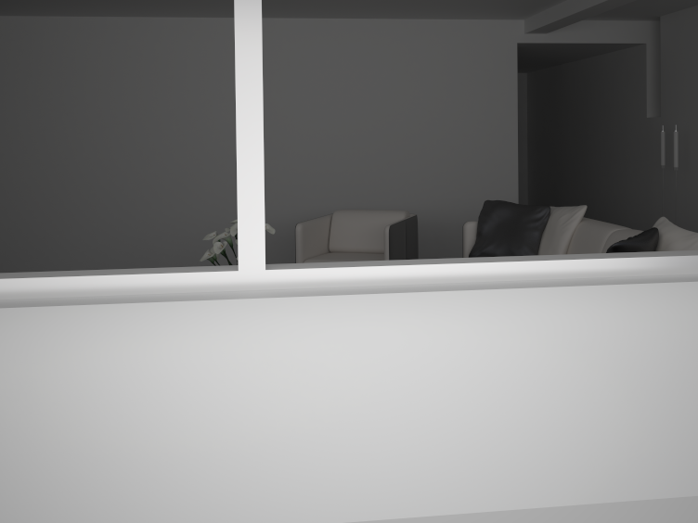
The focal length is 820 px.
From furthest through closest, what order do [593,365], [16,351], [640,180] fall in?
[640,180] > [593,365] > [16,351]

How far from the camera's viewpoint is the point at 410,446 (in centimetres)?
293

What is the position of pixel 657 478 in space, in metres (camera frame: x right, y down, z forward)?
(1.12, 0.78, 3.05)

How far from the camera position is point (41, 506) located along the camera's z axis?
2.83 metres

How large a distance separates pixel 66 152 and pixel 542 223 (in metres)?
4.59

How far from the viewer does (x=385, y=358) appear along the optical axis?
2.88 metres

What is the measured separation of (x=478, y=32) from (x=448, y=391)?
5.91 meters

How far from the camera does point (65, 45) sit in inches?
303

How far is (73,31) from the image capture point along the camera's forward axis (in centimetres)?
767

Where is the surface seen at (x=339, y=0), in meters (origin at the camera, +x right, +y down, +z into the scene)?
(-0.09, -2.24, 6.83)

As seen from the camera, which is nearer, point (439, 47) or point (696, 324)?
point (696, 324)

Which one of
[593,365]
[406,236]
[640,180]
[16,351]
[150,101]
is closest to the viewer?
[16,351]

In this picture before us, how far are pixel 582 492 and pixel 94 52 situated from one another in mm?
6385

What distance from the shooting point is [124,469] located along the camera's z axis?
2844 millimetres

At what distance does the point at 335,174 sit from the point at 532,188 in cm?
503

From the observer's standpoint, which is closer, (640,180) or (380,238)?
(380,238)

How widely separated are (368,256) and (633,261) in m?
3.97

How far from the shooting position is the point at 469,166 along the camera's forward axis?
8245 mm

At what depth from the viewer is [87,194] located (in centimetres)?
792

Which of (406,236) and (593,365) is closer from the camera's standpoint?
(593,365)

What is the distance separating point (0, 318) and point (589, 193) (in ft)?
27.7

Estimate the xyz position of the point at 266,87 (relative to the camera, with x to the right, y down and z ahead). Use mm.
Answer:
(-811, -1705, 7926)

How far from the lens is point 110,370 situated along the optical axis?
2.79 meters
